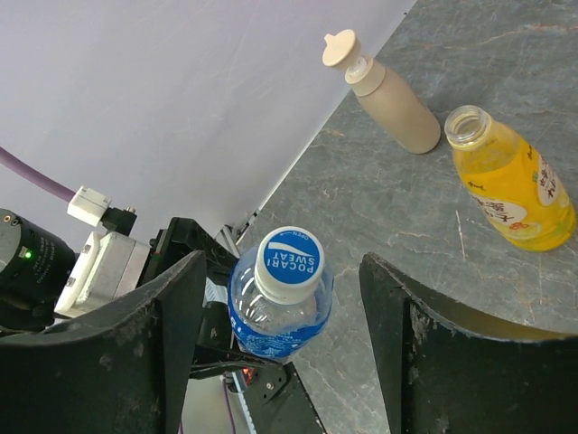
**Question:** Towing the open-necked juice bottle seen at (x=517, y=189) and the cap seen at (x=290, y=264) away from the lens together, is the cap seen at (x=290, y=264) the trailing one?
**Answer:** yes

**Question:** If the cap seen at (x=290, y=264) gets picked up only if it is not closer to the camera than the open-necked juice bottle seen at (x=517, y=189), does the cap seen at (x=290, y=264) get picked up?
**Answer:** no

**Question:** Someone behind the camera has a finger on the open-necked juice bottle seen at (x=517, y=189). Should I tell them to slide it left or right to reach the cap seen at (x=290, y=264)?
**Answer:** left

